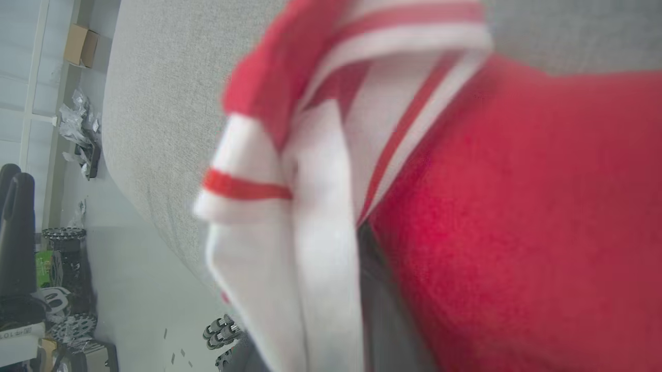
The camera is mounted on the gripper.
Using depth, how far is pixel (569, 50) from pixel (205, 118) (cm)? ~20.7 cm
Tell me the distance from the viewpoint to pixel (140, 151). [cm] Its depth is about 26.2 cm.
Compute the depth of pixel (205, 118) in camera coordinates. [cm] 19.4 cm or so.
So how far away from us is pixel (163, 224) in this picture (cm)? 23.7 cm from the camera.
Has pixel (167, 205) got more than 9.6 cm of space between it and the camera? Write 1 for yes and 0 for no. 1
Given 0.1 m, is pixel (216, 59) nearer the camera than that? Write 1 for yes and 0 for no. 0
